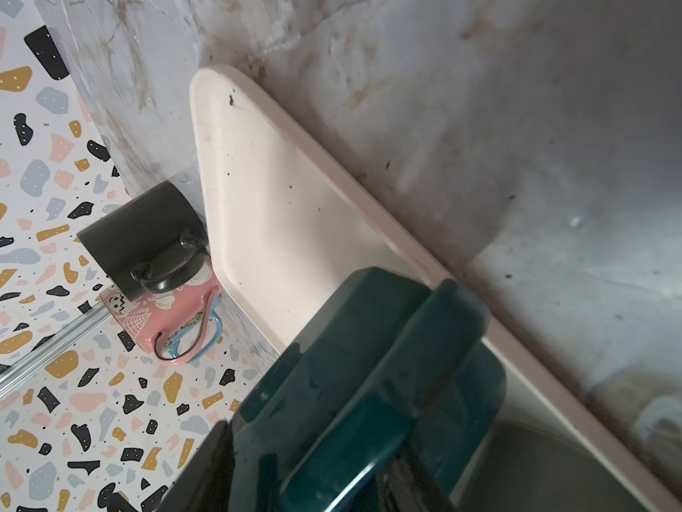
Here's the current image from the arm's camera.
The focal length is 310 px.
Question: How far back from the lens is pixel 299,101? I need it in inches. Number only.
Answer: 4.8

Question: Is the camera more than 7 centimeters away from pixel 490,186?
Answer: Yep.

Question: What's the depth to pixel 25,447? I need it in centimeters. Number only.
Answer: 57.8

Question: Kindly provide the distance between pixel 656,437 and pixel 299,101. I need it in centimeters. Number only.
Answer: 15.7

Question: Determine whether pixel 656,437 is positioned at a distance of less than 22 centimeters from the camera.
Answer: Yep.

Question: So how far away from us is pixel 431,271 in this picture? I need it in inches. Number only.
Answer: 4.3

